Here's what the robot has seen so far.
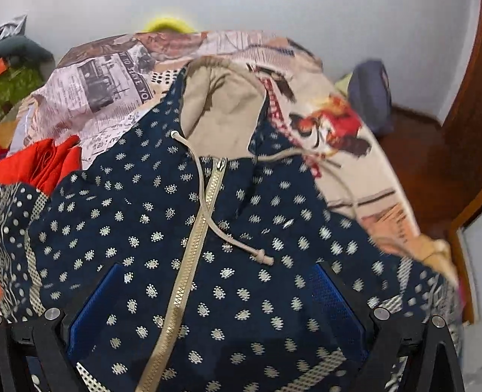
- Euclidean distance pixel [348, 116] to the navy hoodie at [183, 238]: 38.7 centimeters.
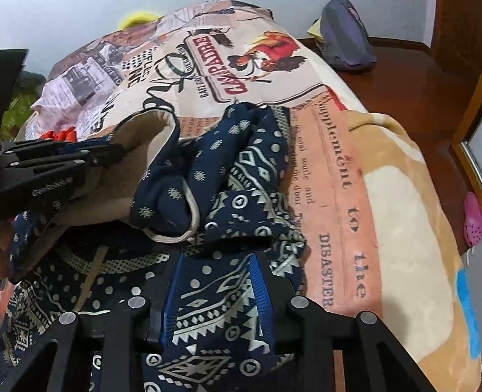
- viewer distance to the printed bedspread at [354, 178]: 21.0 centimeters.
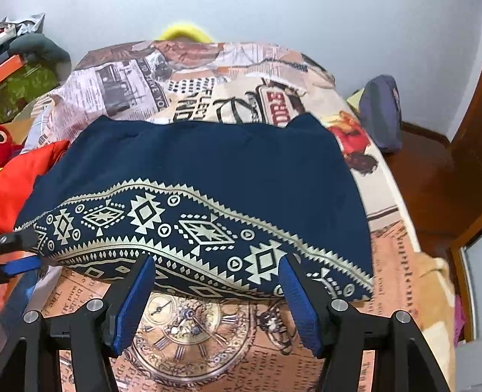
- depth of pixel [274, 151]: 25.4 centimeters.
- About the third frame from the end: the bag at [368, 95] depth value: 107.7 centimeters.
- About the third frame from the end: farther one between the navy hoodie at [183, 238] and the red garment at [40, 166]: The red garment.
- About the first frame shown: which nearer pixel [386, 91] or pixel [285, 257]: Pixel [285, 257].
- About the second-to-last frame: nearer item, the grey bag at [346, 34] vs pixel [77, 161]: Pixel [77, 161].
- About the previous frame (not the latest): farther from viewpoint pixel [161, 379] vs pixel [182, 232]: Pixel [182, 232].
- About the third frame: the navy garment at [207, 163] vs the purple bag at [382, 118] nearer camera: The navy garment.
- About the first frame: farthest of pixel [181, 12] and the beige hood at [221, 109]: Pixel [181, 12].
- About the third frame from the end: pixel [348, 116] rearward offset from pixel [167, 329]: 24.8 centimeters.
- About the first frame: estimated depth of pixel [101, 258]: 18.8 centimeters.
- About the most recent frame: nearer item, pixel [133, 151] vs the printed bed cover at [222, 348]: The printed bed cover at [222, 348].
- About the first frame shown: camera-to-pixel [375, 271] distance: 18.0 centimeters.
